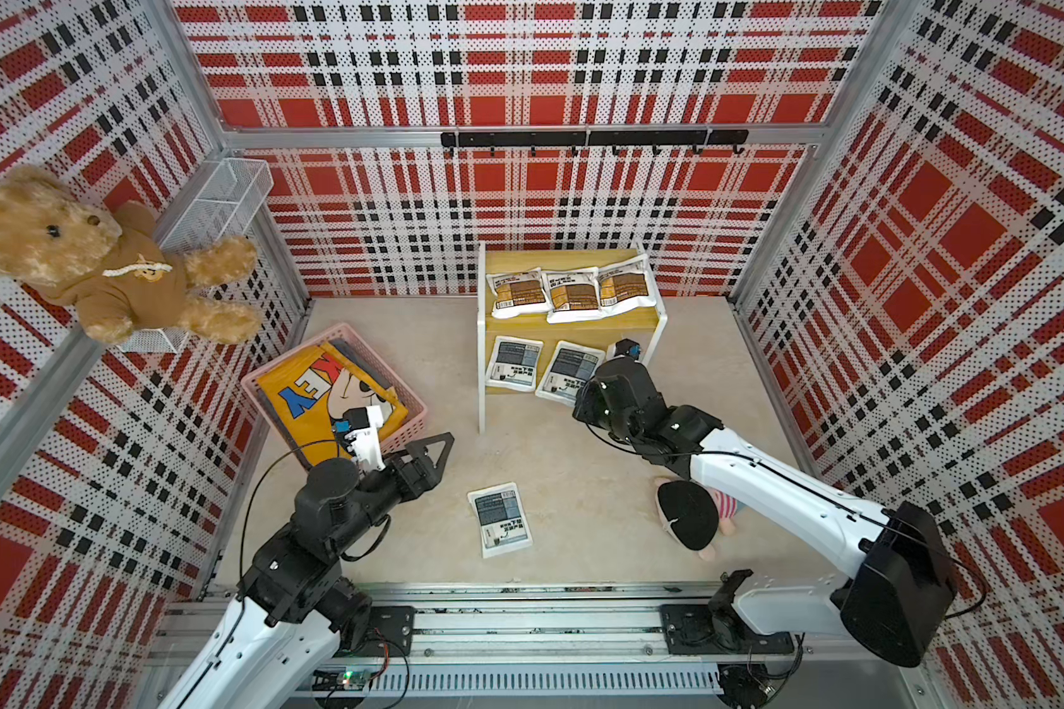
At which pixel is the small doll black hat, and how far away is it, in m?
(691, 517), 0.778 m
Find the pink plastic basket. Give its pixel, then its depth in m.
(343, 336), 1.089 m
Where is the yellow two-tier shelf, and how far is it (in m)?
(548, 314), 0.730 m
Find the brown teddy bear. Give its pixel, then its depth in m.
(117, 270), 0.556 m
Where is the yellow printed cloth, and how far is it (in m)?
(305, 394), 0.953 m
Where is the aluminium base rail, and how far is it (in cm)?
(657, 639), 74.7 cm
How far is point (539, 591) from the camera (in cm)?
81.7
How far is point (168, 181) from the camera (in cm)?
79.1
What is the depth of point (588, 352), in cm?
86.8
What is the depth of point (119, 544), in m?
0.679
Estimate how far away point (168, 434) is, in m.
0.780
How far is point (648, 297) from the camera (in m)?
0.727
